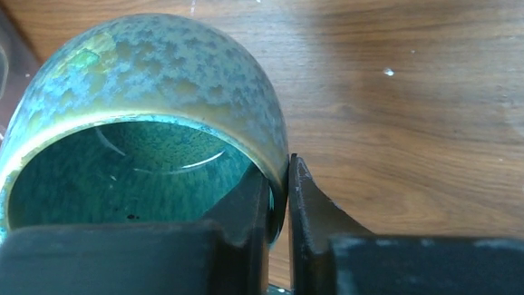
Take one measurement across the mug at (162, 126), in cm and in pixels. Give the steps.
Actual span ≈ 8.8 cm
Edges: (9, 124), (284, 128)
Span in the image = √((284 - 9)² + (128 - 124)²) = 275 px
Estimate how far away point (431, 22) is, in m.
0.212
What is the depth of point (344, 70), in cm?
25.2
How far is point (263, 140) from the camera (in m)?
0.115
